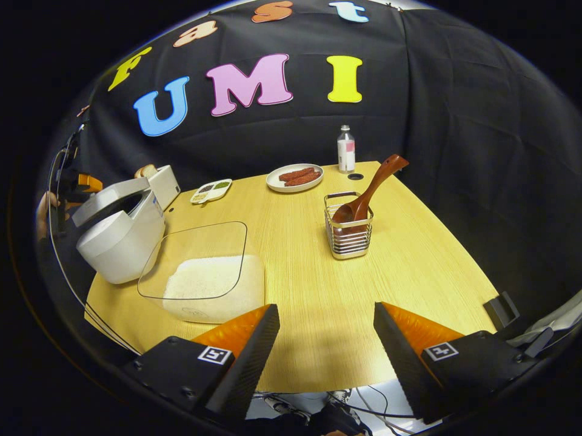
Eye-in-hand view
is the chopstick holder at x=349, y=233 behind the point at x=229, y=218 depth-wise
Return a boolean. -> false
Depth-wise, the point at x=430, y=273 or the point at x=389, y=198: which comes first? -> point at x=430, y=273
As seen in the photo, which lies farther from the camera: the point at x=182, y=193 or the point at x=367, y=259? -> point at x=182, y=193
What's the distance from my viewpoint to the point at x=488, y=217? In meters, please. Just the number. -> 0.485
What's the 3D distance the chopstick holder at x=349, y=233 to the point at x=430, y=273? In meters, please. Just the number. -> 0.179
The point at x=326, y=150 is less than 0.5 metres from camera, true? Return a boolean. -> false
